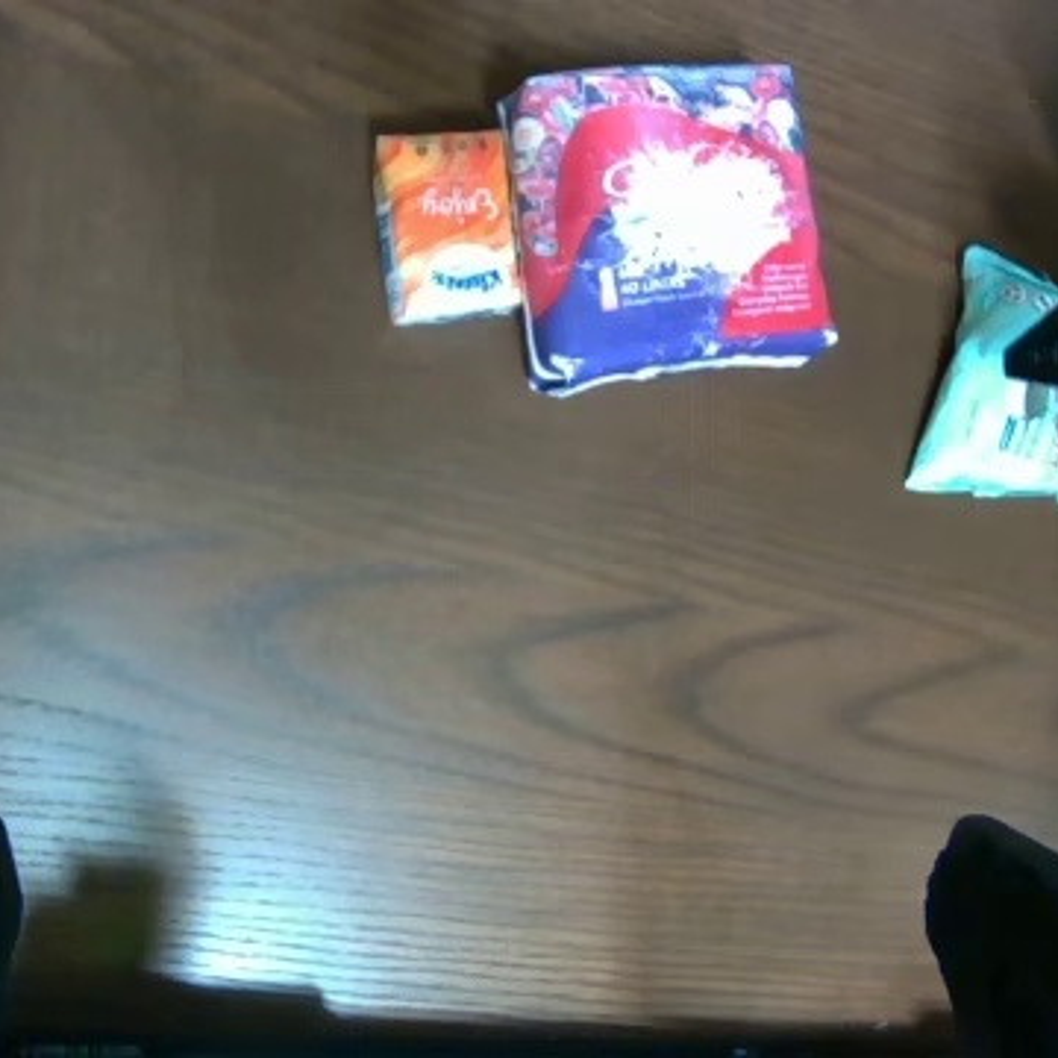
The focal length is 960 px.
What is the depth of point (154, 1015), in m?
0.397
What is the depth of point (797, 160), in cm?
40.4
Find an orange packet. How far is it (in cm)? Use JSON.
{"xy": [442, 174], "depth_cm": 38.9}
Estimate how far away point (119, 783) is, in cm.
39.3
